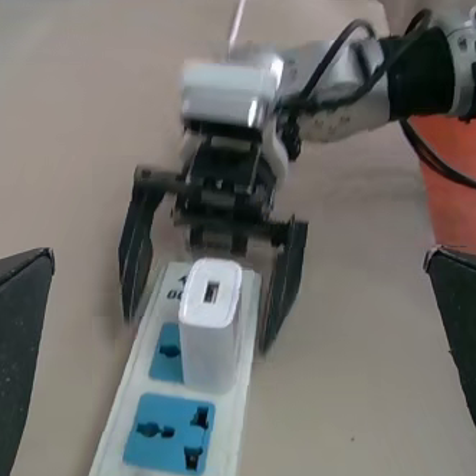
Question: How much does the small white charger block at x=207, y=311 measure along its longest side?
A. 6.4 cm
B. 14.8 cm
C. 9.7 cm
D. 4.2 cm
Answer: A

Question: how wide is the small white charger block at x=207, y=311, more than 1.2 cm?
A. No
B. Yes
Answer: B

